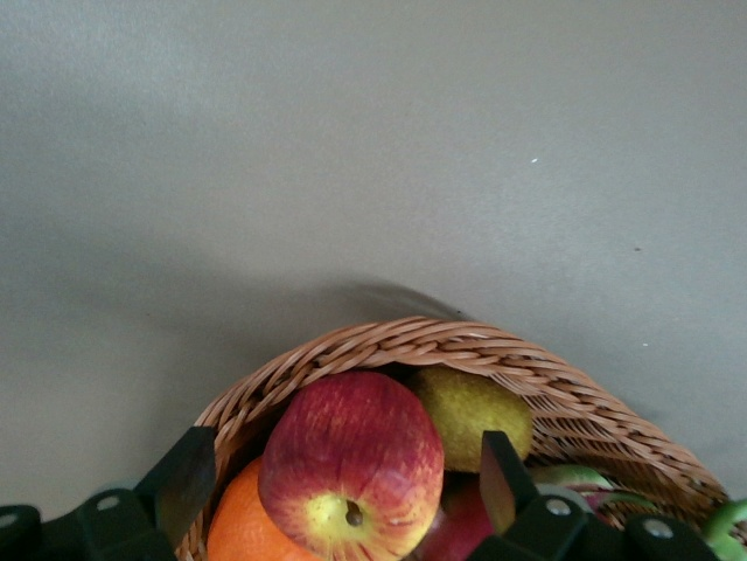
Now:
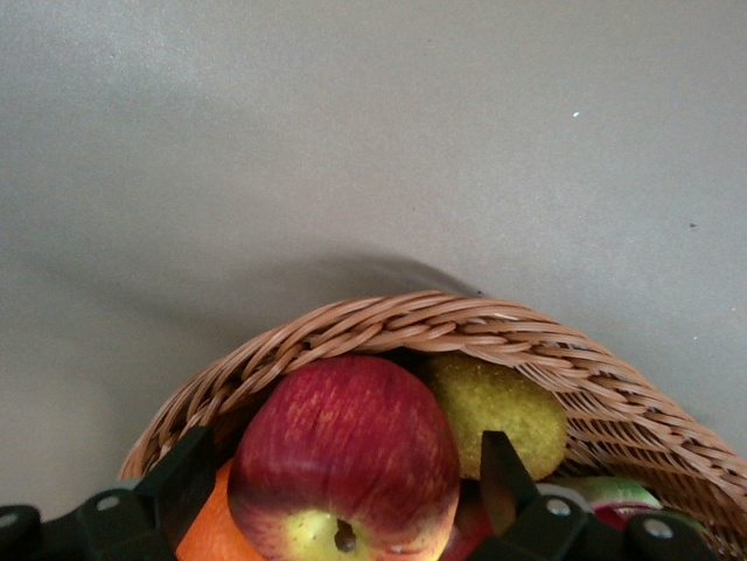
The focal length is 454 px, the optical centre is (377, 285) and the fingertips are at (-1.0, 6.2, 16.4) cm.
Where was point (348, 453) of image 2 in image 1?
[354, 448]
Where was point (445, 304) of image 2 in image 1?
[428, 327]
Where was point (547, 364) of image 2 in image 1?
[514, 373]
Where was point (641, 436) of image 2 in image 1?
[595, 430]
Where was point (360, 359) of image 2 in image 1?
[360, 374]
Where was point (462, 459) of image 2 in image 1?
[446, 453]
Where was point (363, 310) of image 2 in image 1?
[362, 334]
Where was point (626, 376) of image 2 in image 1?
[579, 381]
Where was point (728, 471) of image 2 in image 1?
[668, 456]
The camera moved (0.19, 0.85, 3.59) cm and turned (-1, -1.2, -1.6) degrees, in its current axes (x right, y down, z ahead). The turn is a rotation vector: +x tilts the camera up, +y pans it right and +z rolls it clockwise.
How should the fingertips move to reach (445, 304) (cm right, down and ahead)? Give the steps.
Same point in image 1: (428, 327)
Lens distortion: small
With the camera's turn undone = (428, 327) rotated by (1, 1.2, 1.6) degrees = (436, 321)
Disparity in y = 321 - 304 = 17 px
Pixels from centre = 321 - 285 = 36 px
Depth = (focal length * move down - pixels from centre * move ahead) / disparity = (454 * 0.85 - 36 * 3.59) / 17 = (385.9 - 129.24) / 17 = 256.66 / 17 = 15.1 cm
Right of the camera = (x - centre x) * depth / focal length = (445 - 377) * 15.1 / 454 = 2.3 cm
Down from the camera = (y - centre y) * depth / focal length = (304 - 285) * 15.1 / 454 = 0.6 cm
From the fingertips = (right, down, depth) - fingertips = (2.3, 0.6, 15.1) - (-1.0, 6.2, 16.4) = (3.3, -5.6, -1.3) cm
Between the fingers? no
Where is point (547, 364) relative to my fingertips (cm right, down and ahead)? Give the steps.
Same point in image 1: (514, 373)
Lens distortion: small
With the camera's turn undone = (514, 373) rotated by (1, 1.2, 1.6) degrees = (522, 369)
Disparity in x = 522 - 547 = -25 px
Pixels from centre = 522 - 377 = 145 px
Depth = (focal length * move right - pixels from centre * move ahead) / disparity = (454 * 0.19 - 145 * 3.59) / (-25) = (86.26 - 520.55) / (-25) = -434.29 / (-25) = 17.4 cm
Right of the camera = (x - centre x) * depth / focal length = (547 - 377) * 17.4 / 454 = 6.5 cm
Down from the camera = (y - centre y) * depth / focal length = (364 - 285) * 17.4 / 454 = 3.0 cm
From the fingertips = (right, down, depth) - fingertips = (6.5, 3.0, 17.4) - (-1.0, 6.2, 16.4) = (7.5, -3.2, 1.0) cm
Between the fingers? no
